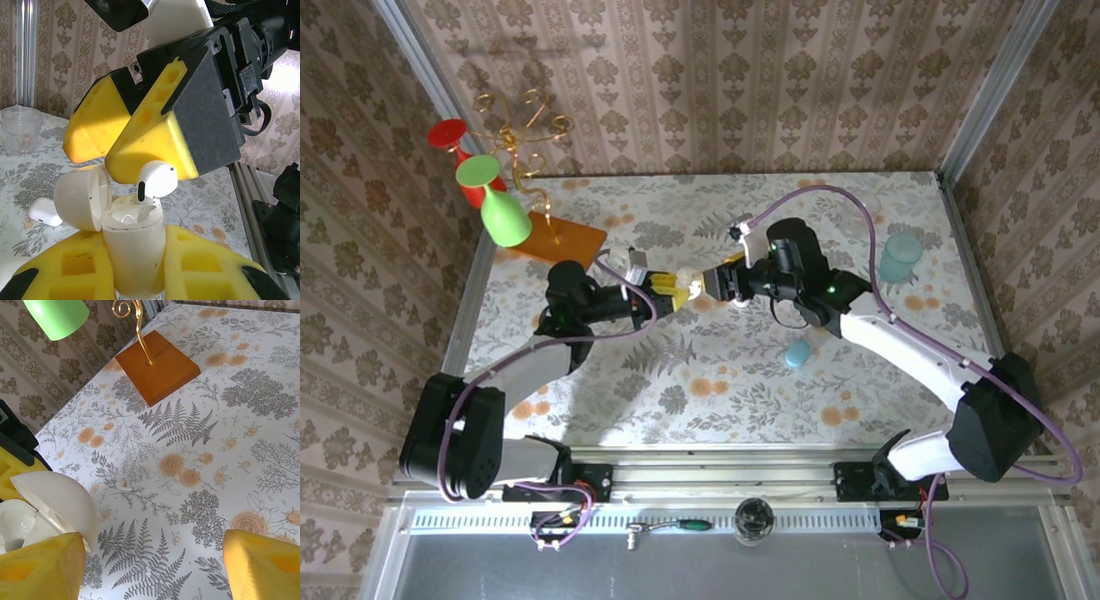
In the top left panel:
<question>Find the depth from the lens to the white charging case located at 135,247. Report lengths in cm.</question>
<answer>7.0 cm</answer>
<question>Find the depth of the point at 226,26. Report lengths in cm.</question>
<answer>13.0 cm</answer>
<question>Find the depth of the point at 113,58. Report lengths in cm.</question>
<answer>72.3 cm</answer>
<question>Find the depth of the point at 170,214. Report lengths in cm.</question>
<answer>48.0 cm</answer>
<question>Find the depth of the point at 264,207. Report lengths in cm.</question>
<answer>57.0 cm</answer>
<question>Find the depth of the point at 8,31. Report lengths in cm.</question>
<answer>67.3 cm</answer>
